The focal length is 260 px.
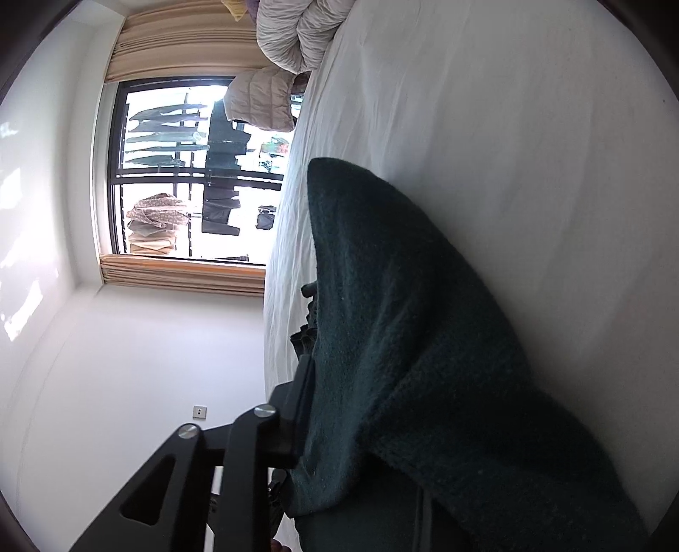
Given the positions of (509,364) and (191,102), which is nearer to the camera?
(509,364)

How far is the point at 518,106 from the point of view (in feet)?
0.23

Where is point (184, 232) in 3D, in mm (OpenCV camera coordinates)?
(-1886, -768, 2693)

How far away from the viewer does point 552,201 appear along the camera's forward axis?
6.4 centimetres

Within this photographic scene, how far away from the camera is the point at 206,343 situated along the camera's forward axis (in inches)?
79.04

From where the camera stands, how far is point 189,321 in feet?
7.01

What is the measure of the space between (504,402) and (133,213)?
3380mm

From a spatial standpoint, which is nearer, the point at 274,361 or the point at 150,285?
the point at 274,361

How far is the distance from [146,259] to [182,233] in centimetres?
63.2

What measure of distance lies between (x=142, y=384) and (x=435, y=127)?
210.5 cm

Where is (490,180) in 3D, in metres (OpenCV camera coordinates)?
(0.065, -0.050, 0.092)

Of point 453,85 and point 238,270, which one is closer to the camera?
point 453,85

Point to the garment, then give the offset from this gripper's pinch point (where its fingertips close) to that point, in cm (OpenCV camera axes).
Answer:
[425, 339], offset (3.2, -1.9, -3.1)

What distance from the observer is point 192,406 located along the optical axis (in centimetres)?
146.4

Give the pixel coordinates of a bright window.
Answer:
(178, 170)

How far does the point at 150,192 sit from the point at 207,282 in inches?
52.10

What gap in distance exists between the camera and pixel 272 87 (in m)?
1.44

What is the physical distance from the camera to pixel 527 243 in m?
0.08

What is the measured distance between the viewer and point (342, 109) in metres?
0.32
